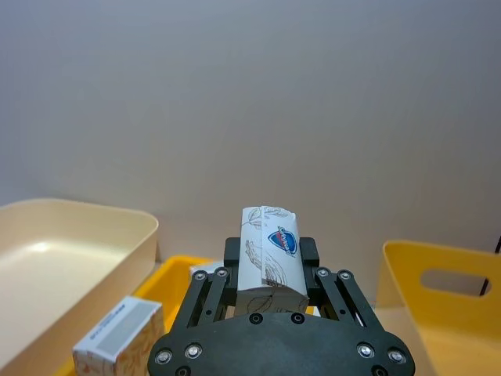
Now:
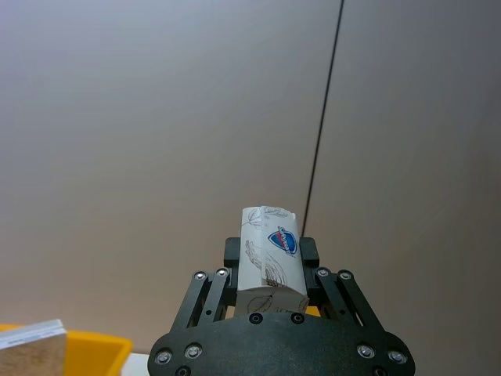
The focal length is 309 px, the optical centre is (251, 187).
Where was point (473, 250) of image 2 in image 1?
out of view
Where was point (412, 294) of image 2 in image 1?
out of view
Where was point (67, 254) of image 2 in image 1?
[230, 191]
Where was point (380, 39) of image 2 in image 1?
out of view
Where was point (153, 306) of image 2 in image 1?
[319, 248]
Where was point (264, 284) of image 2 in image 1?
moved
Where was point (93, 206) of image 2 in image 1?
[255, 139]
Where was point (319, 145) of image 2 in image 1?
out of view
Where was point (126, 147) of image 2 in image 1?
[290, 67]
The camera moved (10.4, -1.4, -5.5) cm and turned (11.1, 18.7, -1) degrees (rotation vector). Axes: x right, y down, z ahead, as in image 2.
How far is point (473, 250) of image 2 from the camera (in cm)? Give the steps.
Same point in image 1: out of view, so can't triangulate
Depth: about 49.5 cm
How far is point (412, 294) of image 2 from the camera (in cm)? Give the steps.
Same point in image 1: out of view, so can't triangulate
Depth: about 49.7 cm
